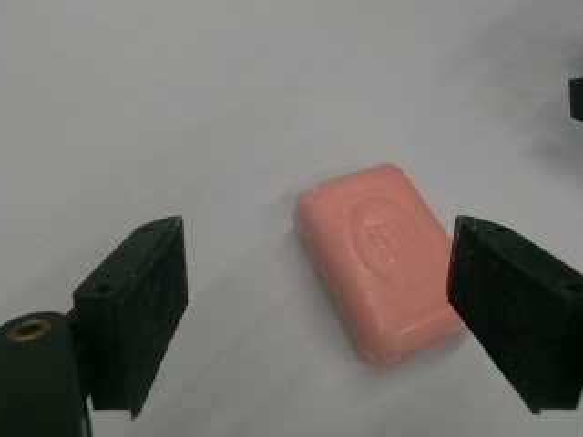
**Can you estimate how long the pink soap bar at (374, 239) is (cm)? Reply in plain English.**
The maximum extent of the pink soap bar at (374, 239) is roughly 7.4 centimetres.

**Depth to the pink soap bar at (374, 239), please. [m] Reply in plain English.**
The camera is separated from the pink soap bar at (374, 239) by 0.158 metres.

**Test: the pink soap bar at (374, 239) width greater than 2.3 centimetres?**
yep

